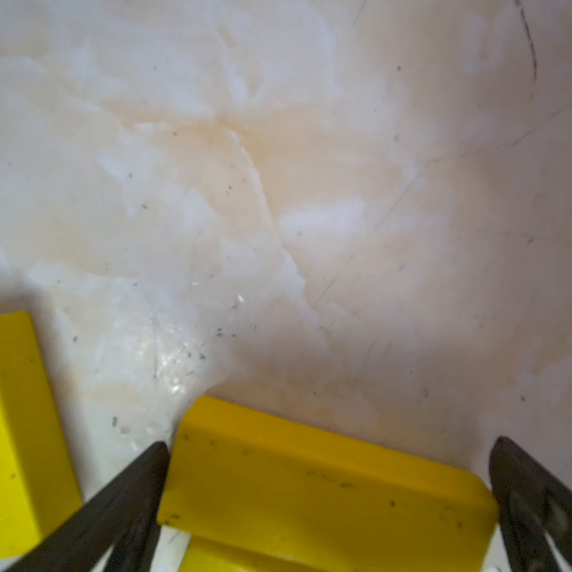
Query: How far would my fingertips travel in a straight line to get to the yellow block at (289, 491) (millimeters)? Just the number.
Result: 13
